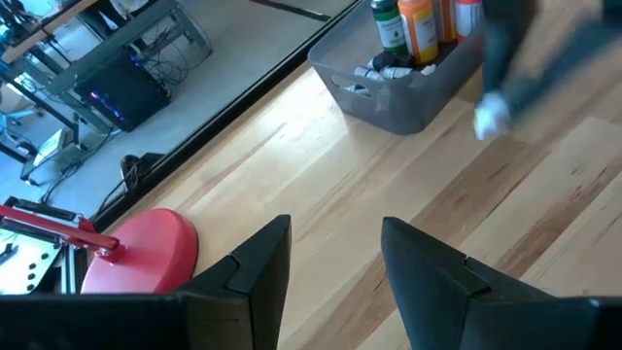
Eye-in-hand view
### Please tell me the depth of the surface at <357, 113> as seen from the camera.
0.373 m

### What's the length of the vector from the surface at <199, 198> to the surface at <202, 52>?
3.009 m

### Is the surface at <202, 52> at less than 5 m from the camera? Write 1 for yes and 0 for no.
1

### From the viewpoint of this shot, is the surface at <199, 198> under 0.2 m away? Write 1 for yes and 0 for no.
0

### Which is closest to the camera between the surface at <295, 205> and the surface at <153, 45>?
the surface at <295, 205>

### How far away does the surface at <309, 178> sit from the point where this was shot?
0.360 m

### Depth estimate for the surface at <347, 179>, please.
0.338 m

